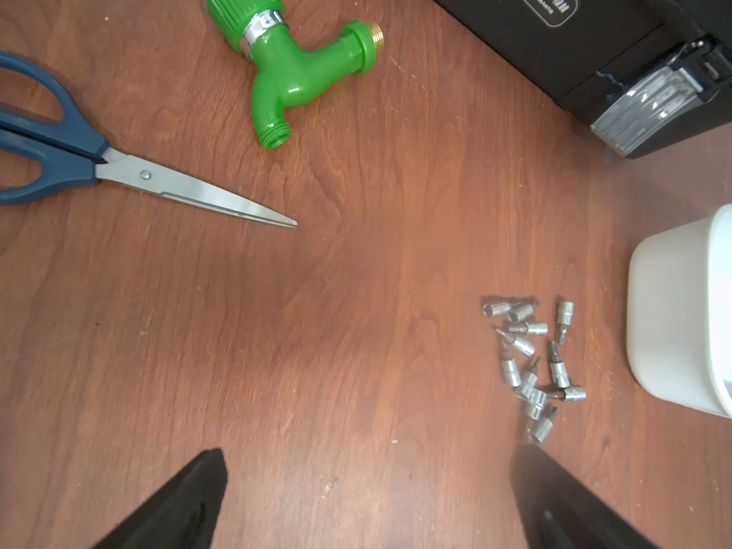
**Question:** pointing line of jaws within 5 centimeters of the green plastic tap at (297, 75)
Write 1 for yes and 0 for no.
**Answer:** 0

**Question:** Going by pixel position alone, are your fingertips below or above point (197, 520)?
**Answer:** above

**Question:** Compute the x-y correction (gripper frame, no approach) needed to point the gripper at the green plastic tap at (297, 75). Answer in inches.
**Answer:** left: 1.7 / up: 4.3

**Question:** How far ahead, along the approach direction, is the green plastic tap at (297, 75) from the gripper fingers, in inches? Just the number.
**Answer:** 5.8

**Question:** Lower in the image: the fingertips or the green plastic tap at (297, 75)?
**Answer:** the fingertips

